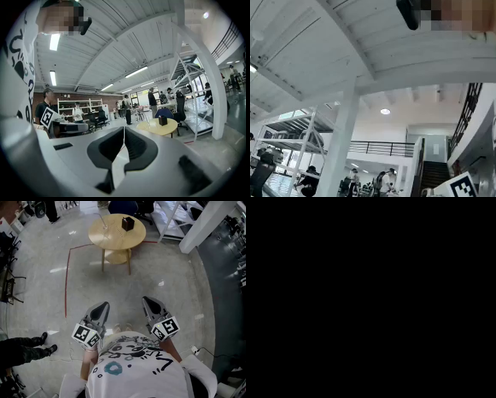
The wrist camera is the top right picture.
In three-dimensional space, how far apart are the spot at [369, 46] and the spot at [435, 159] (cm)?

About 791.2 cm.

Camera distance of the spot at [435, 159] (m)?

About 7.630 m.

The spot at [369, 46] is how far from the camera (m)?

About 2.160 m.

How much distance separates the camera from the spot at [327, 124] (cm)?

About 199.3 cm.

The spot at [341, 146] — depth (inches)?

About 71.8 in.

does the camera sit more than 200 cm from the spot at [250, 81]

Yep.

